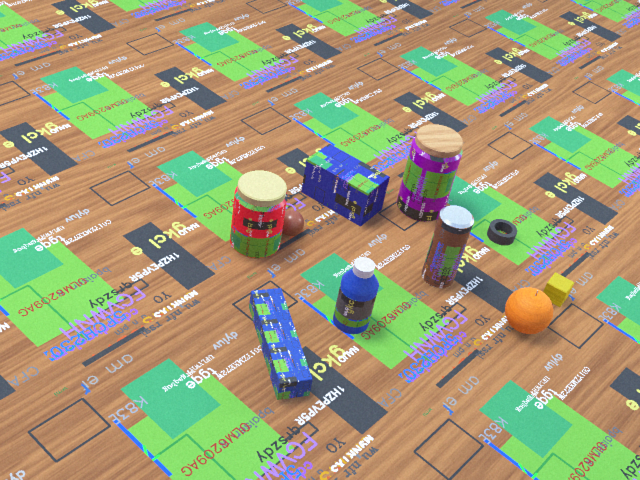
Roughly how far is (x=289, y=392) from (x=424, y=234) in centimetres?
43.9

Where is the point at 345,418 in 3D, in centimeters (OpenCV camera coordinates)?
(3.4, 23.9, 115.6)

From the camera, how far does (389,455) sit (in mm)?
1122

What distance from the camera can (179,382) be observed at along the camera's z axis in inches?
45.67

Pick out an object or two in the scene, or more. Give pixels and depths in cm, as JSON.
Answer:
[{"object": "box", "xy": [280, 344], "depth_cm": 119.0}, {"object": "jar", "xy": [258, 214], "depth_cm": 129.9}]

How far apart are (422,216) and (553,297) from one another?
259 millimetres

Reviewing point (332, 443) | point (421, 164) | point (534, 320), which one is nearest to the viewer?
point (332, 443)

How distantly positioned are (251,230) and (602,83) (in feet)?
3.468

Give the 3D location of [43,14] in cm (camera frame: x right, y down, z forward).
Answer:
(-58.8, -48.0, 183.9)

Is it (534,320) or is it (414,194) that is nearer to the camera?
(534,320)

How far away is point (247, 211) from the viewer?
4.267 feet

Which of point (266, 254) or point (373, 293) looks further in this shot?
point (266, 254)

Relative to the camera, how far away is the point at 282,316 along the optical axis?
1.230m

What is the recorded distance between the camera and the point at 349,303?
1.236m

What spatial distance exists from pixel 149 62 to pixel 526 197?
0.797 m

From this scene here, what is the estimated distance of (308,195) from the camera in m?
1.502

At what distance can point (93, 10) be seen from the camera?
6.181ft

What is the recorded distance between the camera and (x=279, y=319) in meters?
1.225
